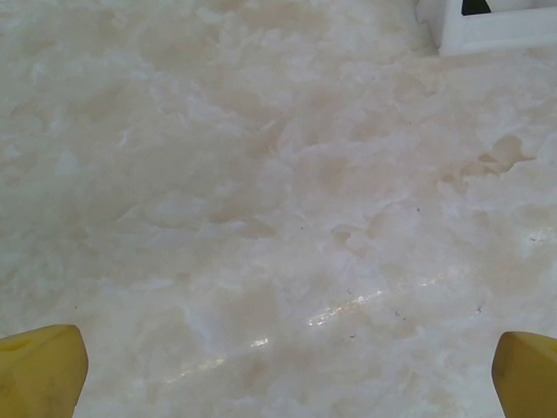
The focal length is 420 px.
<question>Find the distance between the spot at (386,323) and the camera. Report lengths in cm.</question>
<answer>29.8 cm</answer>
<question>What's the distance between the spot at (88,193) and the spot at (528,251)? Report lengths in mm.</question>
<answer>342 mm</answer>
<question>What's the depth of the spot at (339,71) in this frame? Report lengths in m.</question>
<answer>0.353 m</answer>
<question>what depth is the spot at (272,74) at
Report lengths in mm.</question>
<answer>353 mm</answer>
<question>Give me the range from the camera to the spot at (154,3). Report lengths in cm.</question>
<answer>37.5 cm</answer>
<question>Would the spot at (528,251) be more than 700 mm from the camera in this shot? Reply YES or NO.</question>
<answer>NO</answer>
